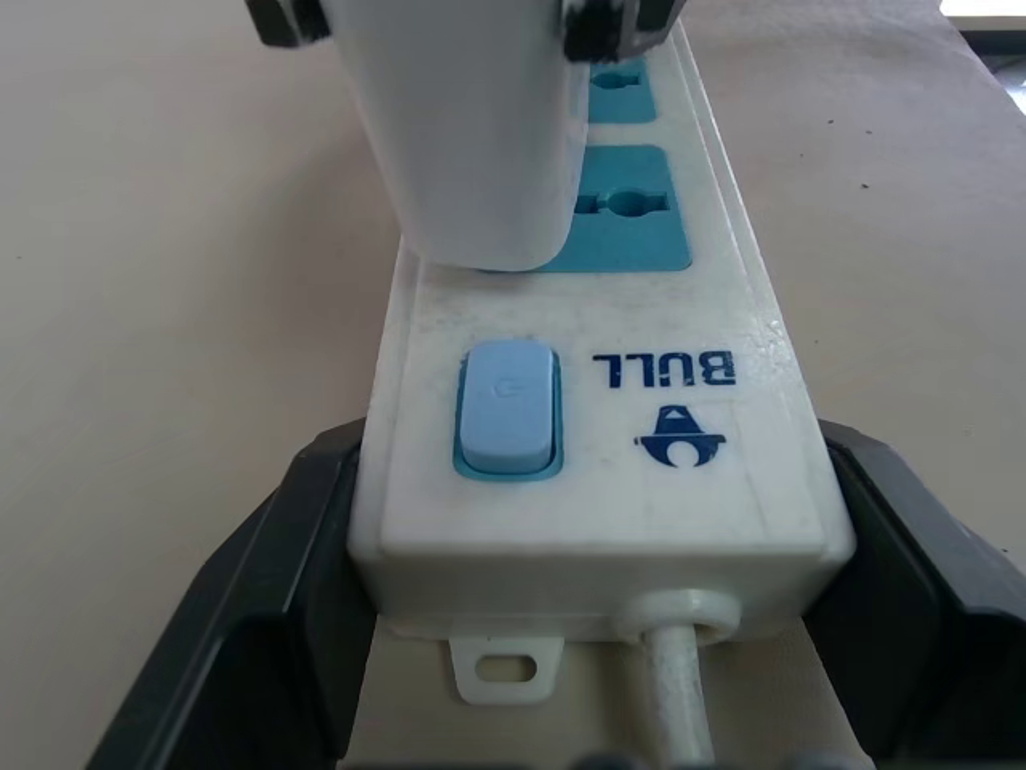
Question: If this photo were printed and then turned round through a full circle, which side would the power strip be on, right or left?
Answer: right

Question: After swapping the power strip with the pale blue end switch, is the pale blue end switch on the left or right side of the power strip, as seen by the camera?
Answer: right

